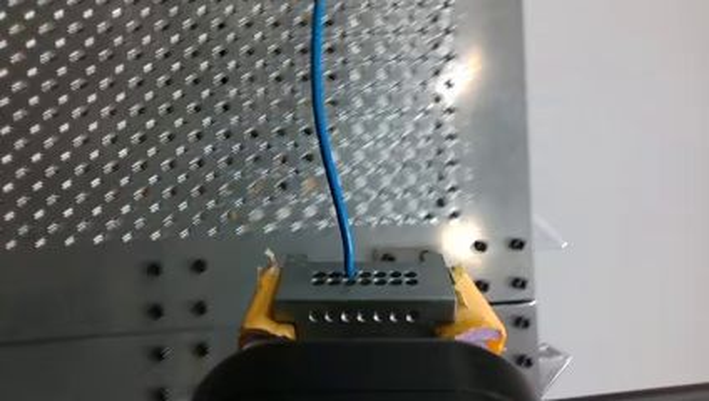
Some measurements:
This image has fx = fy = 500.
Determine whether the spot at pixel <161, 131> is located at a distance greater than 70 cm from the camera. no
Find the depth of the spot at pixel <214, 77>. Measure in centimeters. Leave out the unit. 37.1
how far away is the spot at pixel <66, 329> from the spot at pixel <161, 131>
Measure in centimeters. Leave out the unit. 15.7
